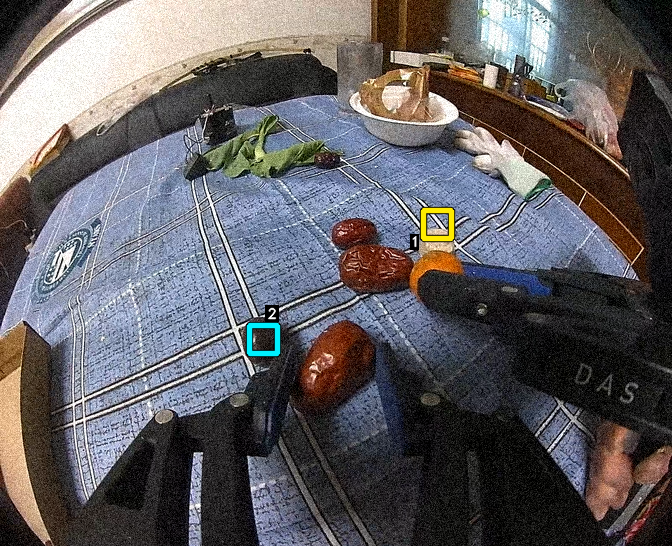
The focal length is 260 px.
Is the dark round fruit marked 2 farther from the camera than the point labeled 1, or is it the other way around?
the point labeled 1
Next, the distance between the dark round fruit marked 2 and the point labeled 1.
15.4 cm
